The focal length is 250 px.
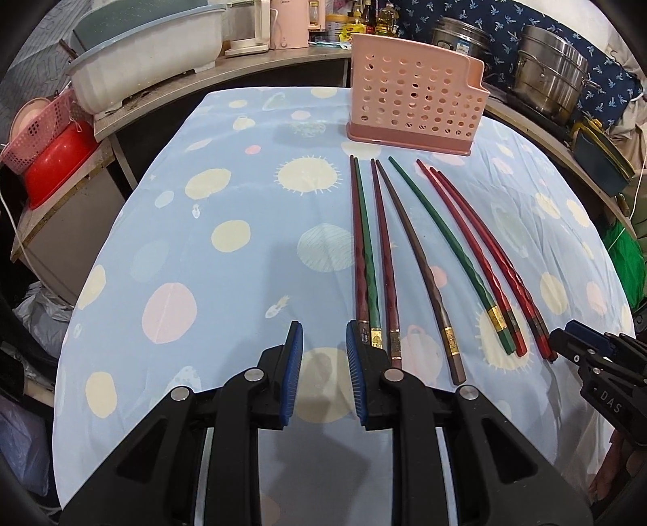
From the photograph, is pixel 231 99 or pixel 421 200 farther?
pixel 231 99

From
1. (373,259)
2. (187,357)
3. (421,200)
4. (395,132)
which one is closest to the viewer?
(187,357)

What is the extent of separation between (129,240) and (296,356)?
206mm

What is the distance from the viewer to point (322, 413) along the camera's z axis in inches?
4.75

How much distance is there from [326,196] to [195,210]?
125 mm

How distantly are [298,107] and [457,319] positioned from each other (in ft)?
1.25

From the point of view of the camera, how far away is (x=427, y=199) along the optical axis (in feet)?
0.74

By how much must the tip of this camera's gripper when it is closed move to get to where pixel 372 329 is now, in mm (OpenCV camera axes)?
(31, 7, 21)

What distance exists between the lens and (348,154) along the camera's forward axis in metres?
0.27

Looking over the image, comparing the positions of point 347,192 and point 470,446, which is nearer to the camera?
point 470,446

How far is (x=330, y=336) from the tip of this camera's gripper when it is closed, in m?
0.02

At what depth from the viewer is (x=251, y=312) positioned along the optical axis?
0.512 feet

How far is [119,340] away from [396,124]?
0.36 meters

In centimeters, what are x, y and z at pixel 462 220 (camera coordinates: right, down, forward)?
(13.3, -4.1, 21.0)

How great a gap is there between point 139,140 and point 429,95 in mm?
535

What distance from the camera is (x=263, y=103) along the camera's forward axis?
35.5 centimetres

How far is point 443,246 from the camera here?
195 millimetres

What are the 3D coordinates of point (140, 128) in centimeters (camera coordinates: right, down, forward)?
(-37.6, -27.6, 34.9)

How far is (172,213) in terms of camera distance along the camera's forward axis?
0.678ft

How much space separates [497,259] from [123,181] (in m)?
0.67

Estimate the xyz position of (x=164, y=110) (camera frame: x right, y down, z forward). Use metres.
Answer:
(-0.324, -0.310, 0.357)

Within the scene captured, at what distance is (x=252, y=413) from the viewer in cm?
6.2

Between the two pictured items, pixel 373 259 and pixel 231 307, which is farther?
pixel 373 259

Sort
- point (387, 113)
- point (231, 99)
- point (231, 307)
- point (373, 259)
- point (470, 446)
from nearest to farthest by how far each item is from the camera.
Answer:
point (470, 446) → point (231, 307) → point (373, 259) → point (387, 113) → point (231, 99)

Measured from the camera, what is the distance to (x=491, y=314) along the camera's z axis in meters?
0.16

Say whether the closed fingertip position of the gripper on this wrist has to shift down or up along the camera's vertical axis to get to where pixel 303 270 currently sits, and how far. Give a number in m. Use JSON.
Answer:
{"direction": "up", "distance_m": 0.029}

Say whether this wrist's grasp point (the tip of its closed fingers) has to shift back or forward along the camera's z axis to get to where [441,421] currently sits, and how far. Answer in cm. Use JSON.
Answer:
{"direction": "back", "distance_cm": 7.0}
